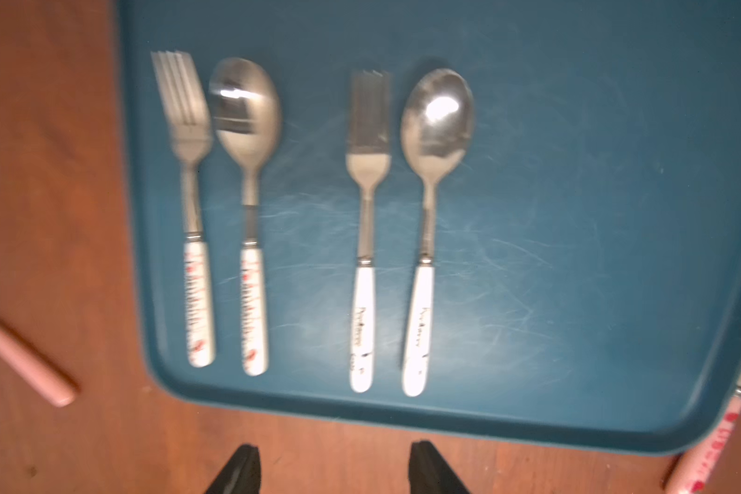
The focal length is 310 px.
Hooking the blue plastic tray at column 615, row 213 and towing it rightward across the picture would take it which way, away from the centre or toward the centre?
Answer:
Away from the centre.
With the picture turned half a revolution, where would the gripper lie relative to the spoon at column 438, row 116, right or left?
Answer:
Right.
